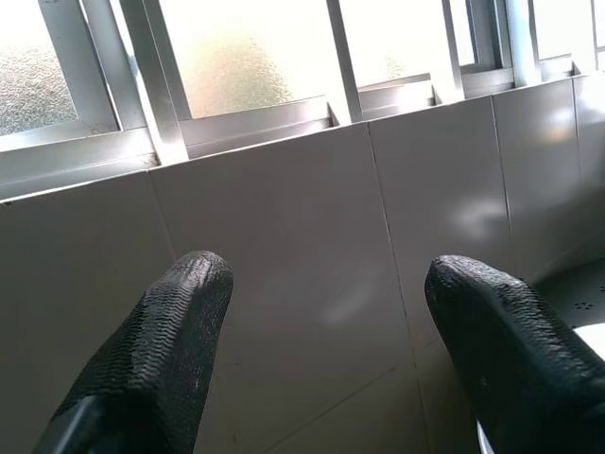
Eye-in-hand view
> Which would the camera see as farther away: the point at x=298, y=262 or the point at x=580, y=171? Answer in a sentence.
Of the point at x=298, y=262 and the point at x=580, y=171, the more remote from the camera is the point at x=580, y=171.
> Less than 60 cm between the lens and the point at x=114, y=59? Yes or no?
Yes
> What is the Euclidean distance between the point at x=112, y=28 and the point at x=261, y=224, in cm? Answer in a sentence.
The direct distance between the point at x=112, y=28 and the point at x=261, y=224 works out to 20.5 cm.
